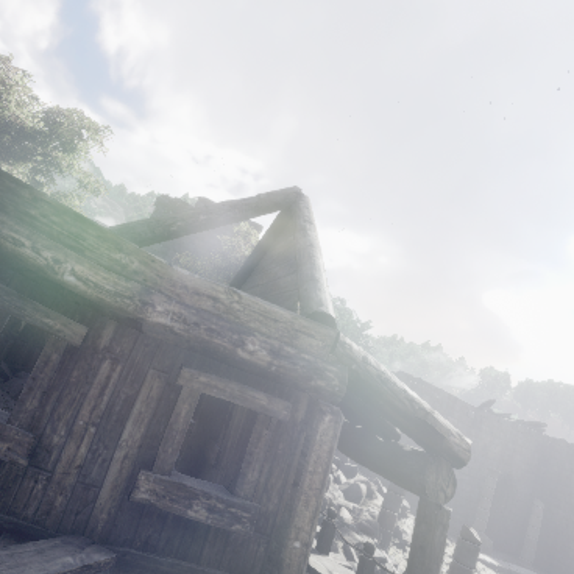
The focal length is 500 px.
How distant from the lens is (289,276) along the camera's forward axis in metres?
8.56

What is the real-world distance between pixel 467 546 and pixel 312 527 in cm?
799

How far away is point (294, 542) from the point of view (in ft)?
18.7

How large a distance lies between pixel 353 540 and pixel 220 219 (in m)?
8.67

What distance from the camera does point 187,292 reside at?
18.9 feet

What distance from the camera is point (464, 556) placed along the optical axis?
11.9m

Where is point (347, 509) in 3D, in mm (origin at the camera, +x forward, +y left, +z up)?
(14711, -1750, -6347)

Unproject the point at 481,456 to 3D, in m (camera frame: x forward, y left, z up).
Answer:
(28.64, -11.07, -9.56)

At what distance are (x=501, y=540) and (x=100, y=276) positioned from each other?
30871 mm

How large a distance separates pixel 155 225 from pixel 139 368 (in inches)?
134

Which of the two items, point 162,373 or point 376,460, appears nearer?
point 162,373

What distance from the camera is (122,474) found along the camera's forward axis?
533cm

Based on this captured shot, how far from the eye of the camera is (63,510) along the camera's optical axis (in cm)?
511

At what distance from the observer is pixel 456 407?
92.4 ft

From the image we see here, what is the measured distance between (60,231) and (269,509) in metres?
3.83

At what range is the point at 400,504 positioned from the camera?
15.2m

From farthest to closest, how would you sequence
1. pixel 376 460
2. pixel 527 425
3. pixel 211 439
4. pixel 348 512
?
pixel 527 425 → pixel 348 512 → pixel 211 439 → pixel 376 460

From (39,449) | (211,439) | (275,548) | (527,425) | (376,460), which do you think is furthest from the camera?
(527,425)

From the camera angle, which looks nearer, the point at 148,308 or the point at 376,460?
the point at 148,308

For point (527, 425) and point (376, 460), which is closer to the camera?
point (376, 460)

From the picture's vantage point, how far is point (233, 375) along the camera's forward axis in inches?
231

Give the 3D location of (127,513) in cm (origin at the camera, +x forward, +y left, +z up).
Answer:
(530, 162, -229)

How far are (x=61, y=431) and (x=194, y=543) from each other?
6.00 feet
